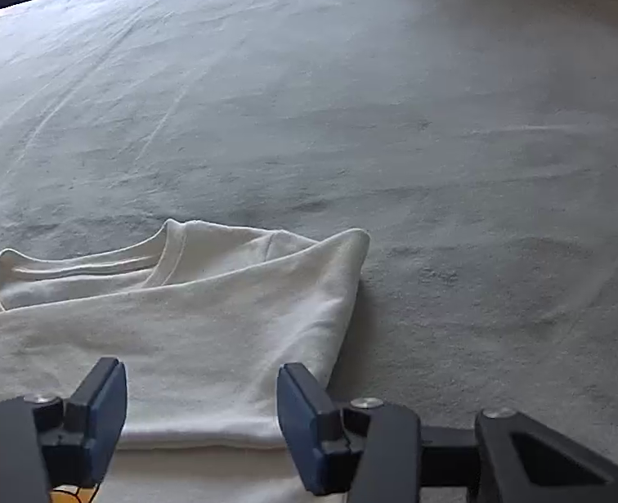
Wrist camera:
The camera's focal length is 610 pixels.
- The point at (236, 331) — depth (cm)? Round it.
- Approximately 31 centimetres.
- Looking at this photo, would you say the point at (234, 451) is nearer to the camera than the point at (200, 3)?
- Yes.
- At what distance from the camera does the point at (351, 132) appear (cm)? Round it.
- Approximately 46 centimetres.
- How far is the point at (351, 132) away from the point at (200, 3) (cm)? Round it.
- Approximately 57 centimetres.
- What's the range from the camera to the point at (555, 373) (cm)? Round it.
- Approximately 26 centimetres.
